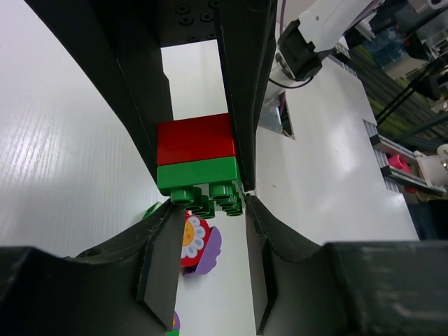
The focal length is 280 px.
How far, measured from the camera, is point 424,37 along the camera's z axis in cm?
400.4

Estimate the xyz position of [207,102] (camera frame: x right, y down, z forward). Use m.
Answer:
(-0.033, -0.114, 0.474)

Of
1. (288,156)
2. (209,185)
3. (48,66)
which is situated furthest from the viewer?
(288,156)

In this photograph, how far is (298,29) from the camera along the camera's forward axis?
1.462 feet

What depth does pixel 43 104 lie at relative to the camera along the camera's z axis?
1.011 feet

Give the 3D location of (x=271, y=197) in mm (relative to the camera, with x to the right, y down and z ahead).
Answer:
(76, 49, 471)

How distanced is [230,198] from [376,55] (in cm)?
518.7

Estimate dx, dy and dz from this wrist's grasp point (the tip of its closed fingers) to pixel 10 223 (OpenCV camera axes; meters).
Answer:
(-0.192, 0.032, 0.100)

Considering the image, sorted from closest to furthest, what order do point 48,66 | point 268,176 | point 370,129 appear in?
point 48,66 → point 268,176 → point 370,129

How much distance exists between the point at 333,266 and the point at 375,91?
4458mm

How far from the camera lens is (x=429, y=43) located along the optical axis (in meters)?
4.00

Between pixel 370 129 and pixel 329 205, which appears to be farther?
pixel 370 129

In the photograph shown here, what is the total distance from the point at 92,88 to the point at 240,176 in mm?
313

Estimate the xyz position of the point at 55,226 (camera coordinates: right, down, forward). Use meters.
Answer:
(-0.170, 0.058, 0.270)

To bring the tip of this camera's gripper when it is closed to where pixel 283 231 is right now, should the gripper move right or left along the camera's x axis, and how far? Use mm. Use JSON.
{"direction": "right", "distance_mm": 26}

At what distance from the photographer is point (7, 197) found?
0.838ft

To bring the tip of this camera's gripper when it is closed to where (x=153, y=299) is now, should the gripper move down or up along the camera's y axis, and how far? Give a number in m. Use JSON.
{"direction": "down", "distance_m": 0.023}

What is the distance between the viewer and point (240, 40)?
8.6 cm

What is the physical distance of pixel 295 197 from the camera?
511 millimetres

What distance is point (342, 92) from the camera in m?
0.86

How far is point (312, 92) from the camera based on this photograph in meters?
0.73

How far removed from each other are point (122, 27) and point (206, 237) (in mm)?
272

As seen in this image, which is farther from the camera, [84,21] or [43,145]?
[43,145]

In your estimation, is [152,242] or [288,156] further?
[288,156]

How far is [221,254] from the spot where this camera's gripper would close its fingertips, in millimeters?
243

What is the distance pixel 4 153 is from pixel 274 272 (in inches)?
12.19

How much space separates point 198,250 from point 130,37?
261 mm
